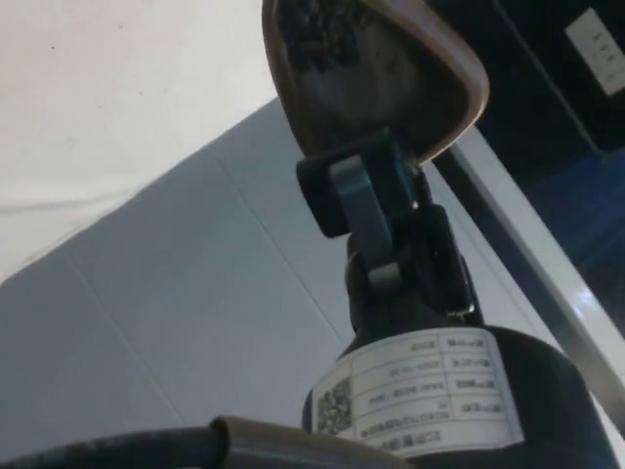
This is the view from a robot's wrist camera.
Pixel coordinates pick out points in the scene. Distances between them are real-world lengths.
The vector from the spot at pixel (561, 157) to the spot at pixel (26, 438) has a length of 2.2 metres.
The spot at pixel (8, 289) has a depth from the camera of 1.4 metres.
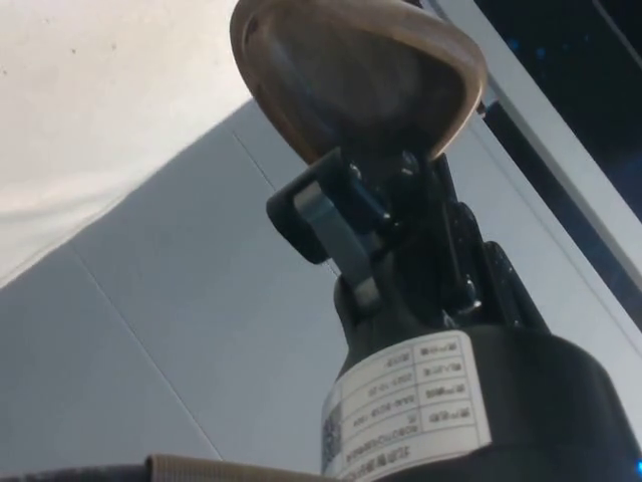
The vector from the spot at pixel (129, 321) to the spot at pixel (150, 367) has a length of 0.1 metres.
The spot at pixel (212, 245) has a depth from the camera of 1.3 metres.
